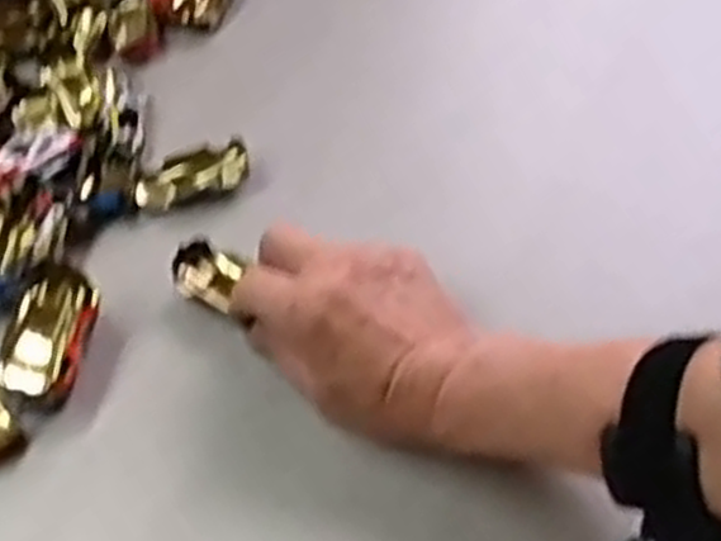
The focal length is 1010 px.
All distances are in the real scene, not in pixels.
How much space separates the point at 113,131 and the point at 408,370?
0.244 m

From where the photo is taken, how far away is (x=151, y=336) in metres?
0.496

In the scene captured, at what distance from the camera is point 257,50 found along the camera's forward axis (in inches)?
25.13

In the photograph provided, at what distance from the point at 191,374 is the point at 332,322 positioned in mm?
90

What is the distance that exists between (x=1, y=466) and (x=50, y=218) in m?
0.128

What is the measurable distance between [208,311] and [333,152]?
0.445 ft

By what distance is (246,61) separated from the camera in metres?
0.630

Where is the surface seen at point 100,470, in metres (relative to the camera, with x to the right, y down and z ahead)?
(-0.115, 0.089, 0.455)

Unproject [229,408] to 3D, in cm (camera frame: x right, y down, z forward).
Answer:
(-5.9, 6.3, 46.4)

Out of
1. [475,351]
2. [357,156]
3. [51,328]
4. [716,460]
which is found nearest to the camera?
[716,460]

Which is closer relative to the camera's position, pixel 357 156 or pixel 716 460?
pixel 716 460

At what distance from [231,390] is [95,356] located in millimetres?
73

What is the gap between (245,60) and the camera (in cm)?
63.2

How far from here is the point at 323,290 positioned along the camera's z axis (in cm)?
42.8

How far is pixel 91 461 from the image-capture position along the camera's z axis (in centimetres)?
45.8

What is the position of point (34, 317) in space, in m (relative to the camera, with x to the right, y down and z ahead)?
(-0.151, 0.022, 0.476)

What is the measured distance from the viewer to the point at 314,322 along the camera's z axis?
0.426 m

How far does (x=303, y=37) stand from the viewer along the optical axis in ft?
2.120

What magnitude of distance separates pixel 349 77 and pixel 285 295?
0.766 ft

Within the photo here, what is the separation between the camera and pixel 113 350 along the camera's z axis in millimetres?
493

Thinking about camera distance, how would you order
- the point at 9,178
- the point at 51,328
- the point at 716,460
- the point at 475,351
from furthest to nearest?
the point at 9,178, the point at 51,328, the point at 475,351, the point at 716,460

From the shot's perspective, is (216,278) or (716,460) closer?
(716,460)

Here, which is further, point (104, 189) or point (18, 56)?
point (18, 56)
